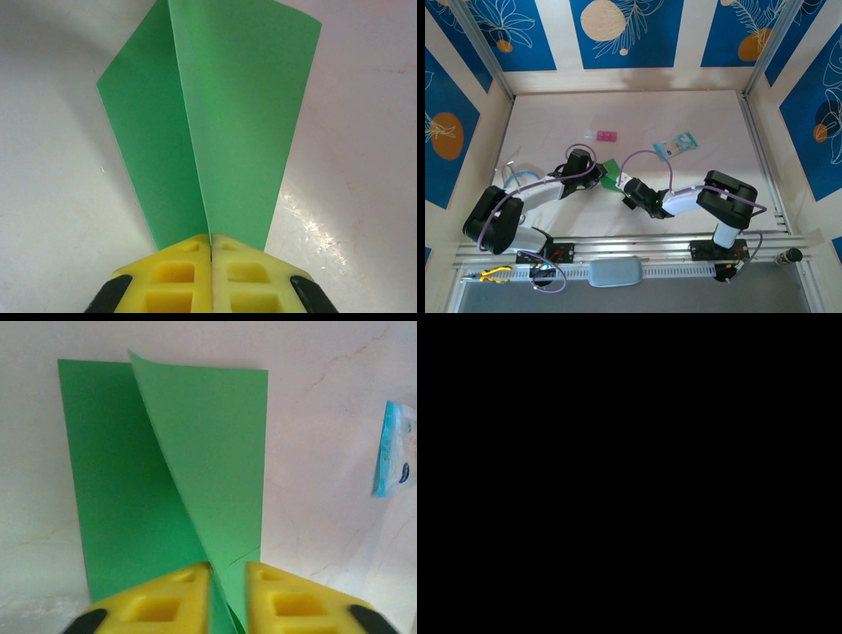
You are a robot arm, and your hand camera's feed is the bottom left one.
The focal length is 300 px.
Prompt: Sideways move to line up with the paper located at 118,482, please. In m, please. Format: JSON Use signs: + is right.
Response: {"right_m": -0.041}

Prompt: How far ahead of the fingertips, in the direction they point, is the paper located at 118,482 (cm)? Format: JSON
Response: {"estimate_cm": 2.6}

